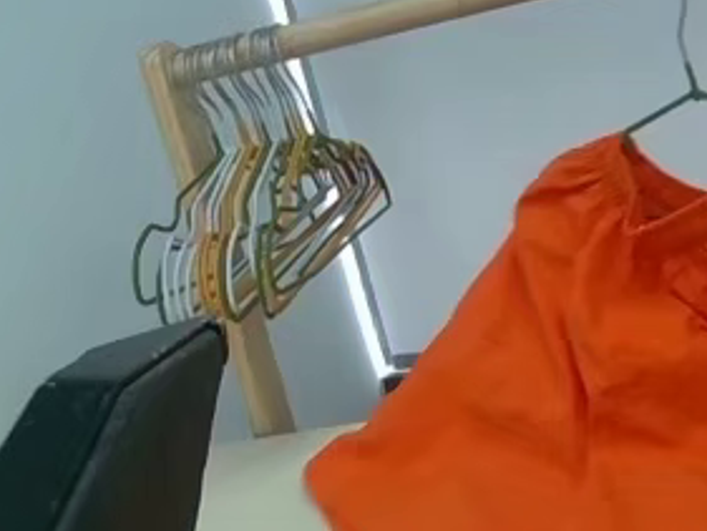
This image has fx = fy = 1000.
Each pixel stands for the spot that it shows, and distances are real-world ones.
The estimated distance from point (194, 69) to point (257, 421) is 30.2cm.
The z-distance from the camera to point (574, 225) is 57.5cm.
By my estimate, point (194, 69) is 82.4cm from the camera.
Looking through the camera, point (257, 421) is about 87.7cm away.
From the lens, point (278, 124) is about 83.7cm away.
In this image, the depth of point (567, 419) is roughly 55.6cm.
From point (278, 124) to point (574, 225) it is 33.7cm.
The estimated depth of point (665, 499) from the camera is 51.3cm.
